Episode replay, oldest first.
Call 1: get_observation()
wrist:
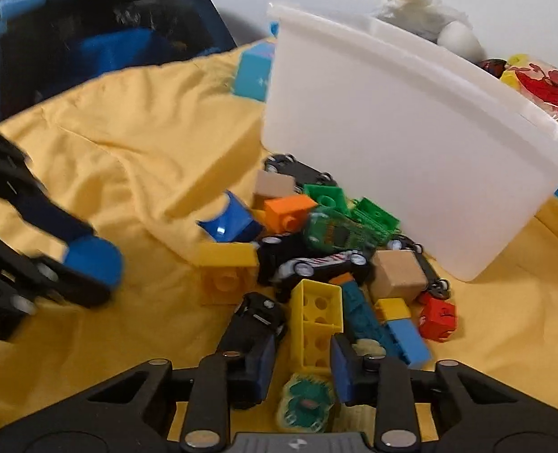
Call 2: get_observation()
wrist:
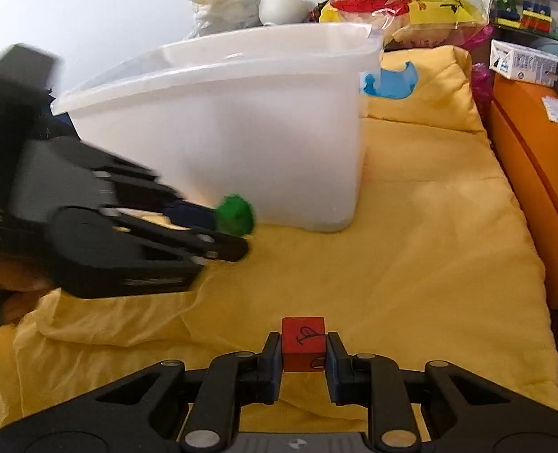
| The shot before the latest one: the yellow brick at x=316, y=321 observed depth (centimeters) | 16.2 |
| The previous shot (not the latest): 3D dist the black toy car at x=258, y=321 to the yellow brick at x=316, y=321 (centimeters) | 3.0 |
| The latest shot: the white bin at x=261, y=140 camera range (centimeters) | 21.3 |
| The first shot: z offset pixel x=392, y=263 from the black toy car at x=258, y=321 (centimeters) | 3.5 |
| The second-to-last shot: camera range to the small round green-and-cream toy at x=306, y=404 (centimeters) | 13.9 |
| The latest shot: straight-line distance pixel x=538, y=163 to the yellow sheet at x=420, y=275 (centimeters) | 16.4 |
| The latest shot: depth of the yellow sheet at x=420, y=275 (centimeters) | 19.8 |
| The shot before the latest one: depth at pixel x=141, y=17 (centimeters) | 85.3 |
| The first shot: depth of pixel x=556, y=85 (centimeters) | 33.5 |
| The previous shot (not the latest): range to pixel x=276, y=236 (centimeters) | 20.3 |
